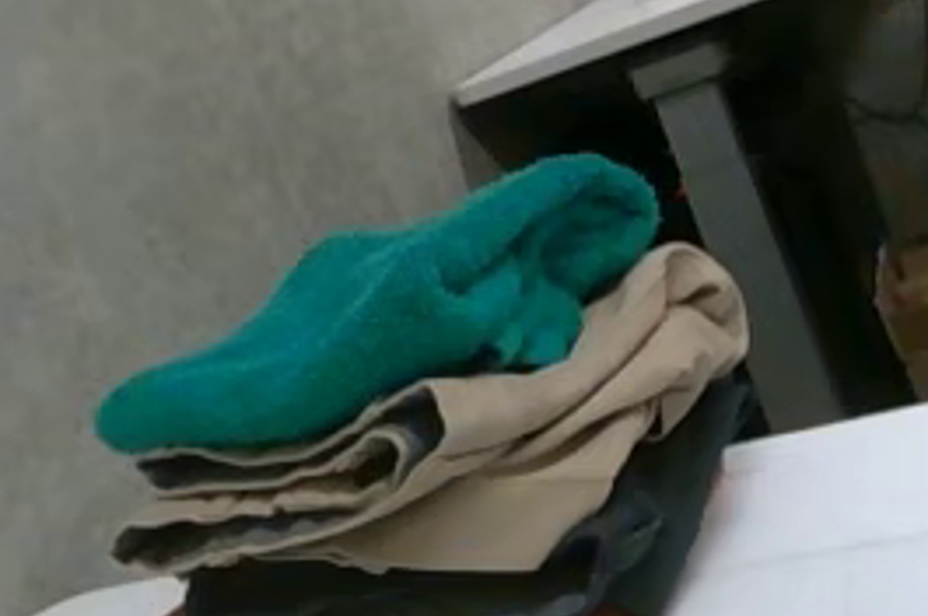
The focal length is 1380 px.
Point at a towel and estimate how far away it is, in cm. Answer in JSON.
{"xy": [467, 470], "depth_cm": 51.0}
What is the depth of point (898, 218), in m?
2.082
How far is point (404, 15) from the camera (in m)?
1.744
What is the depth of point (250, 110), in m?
1.333
